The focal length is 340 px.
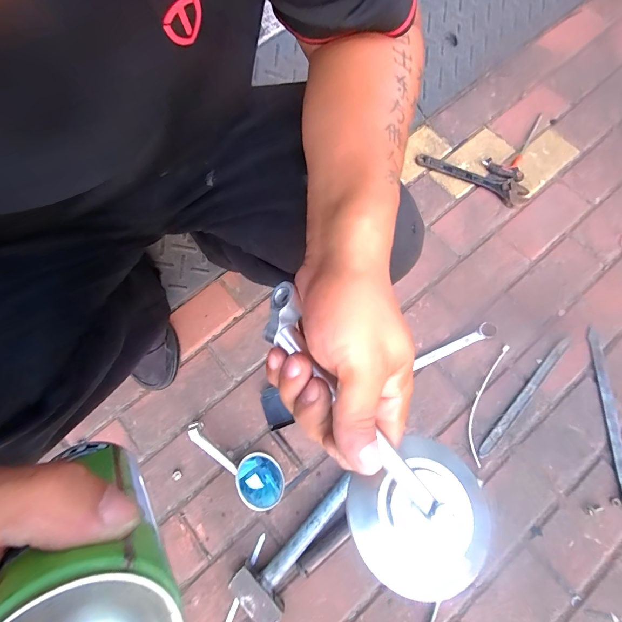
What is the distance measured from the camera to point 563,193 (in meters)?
0.72

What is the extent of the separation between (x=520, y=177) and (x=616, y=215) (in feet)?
0.68

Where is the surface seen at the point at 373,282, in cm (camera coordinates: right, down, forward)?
(3.3, -1.5, 17.4)

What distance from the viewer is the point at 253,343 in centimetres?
64.2

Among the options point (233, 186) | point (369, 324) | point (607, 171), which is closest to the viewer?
point (369, 324)

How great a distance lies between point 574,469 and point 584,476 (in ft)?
0.06

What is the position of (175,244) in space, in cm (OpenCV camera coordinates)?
(-26.7, -13.1, 66.2)

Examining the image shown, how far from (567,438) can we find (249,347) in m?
0.58

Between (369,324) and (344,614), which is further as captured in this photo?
(344,614)

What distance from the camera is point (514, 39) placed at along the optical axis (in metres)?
0.85

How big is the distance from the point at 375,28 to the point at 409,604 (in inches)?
28.33

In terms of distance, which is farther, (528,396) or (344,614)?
(528,396)

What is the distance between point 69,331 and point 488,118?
0.94 meters

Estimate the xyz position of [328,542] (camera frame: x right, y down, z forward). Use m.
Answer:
(0.028, 0.366, 0.529)

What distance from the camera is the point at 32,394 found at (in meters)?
0.26

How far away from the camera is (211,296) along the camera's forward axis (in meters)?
0.68

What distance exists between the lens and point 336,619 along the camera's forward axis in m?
0.52

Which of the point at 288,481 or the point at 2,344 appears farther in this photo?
the point at 288,481

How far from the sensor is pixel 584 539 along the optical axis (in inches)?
20.96

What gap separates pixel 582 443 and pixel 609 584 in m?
0.20

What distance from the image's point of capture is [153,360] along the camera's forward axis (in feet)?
1.96

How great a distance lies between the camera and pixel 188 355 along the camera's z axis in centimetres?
64.9

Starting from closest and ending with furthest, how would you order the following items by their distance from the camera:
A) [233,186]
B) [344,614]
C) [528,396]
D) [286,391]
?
[286,391] < [233,186] < [344,614] < [528,396]
